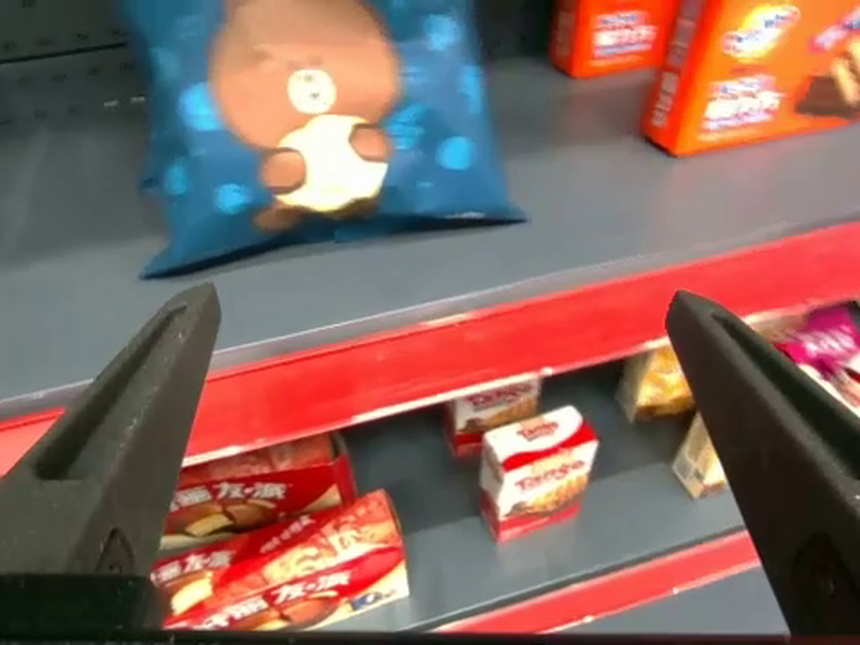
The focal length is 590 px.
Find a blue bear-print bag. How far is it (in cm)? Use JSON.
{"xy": [323, 142], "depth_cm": 27.3}
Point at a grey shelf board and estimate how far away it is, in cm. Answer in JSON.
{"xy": [11, 305], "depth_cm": 30.7}
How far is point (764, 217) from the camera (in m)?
0.31
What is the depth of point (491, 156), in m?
0.30
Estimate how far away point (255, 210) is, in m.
0.28
